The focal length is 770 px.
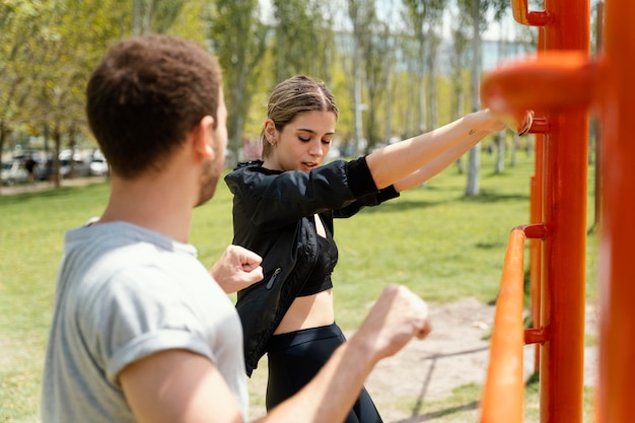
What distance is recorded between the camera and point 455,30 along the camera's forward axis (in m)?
37.7

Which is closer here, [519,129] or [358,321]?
[519,129]

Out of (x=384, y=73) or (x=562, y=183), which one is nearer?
(x=562, y=183)

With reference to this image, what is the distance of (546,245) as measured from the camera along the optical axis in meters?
1.88

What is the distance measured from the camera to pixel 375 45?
44.2 metres

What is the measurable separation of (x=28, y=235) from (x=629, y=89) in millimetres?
15152

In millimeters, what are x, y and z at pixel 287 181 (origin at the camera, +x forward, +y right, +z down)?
(2053, -80, -81)

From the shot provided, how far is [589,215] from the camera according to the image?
13.7 m

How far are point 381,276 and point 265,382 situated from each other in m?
4.00

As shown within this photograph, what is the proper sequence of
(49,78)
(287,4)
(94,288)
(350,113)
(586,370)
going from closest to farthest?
1. (94,288)
2. (586,370)
3. (49,78)
4. (287,4)
5. (350,113)

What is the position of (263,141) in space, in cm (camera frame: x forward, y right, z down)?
(263, -18, -24)

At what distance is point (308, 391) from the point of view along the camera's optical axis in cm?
114

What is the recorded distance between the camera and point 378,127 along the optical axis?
63.9 m

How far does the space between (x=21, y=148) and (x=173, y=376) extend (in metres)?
66.5

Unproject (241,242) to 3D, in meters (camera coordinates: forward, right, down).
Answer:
(2.36, -0.23, 0.10)

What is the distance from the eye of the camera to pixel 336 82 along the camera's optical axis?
2323 inches

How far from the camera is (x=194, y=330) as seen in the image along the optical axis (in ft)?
3.47

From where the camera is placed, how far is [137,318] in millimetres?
1043

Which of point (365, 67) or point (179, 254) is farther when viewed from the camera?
point (365, 67)

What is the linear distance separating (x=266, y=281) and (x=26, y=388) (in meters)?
3.55

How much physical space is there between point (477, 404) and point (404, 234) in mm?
8090

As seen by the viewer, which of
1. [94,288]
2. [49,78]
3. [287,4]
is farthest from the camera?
[287,4]

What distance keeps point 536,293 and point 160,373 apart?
3480mm
